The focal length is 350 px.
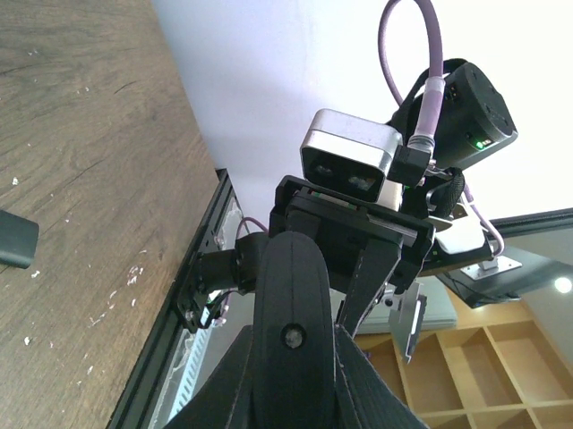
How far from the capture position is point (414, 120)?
23.9 cm

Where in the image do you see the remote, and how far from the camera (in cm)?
[16, 239], 26.4 cm

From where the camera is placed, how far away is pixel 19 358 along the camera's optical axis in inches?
10.25

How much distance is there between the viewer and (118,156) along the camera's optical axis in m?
0.426

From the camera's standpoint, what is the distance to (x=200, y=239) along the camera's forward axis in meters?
0.603

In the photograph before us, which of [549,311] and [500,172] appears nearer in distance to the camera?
[500,172]

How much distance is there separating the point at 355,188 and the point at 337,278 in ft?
0.260

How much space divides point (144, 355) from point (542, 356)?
14.223 feet

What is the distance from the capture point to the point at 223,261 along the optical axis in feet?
1.803

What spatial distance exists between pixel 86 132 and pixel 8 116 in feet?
0.295

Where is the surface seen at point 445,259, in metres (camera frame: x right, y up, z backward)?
(0.226, -0.061, -0.507)

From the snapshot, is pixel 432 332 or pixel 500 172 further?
pixel 432 332

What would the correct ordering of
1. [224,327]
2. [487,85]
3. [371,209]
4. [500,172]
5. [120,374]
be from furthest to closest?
[500,172], [224,327], [120,374], [487,85], [371,209]

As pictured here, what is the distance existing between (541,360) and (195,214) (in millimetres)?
4226

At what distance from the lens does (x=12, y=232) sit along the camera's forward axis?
0.263 metres

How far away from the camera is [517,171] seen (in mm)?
802

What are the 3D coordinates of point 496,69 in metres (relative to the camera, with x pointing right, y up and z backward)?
(0.399, 0.287, -0.671)

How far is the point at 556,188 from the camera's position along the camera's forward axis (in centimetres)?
82.4
